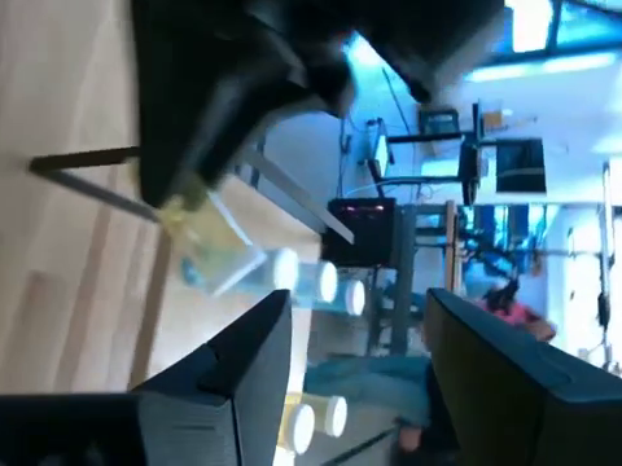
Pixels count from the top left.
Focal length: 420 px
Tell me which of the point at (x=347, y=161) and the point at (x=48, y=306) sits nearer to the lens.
the point at (x=48, y=306)
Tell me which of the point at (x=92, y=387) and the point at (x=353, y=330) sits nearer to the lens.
the point at (x=92, y=387)
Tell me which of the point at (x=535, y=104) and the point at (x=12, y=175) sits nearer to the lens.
the point at (x=12, y=175)
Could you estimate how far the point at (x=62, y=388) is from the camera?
33.5 cm
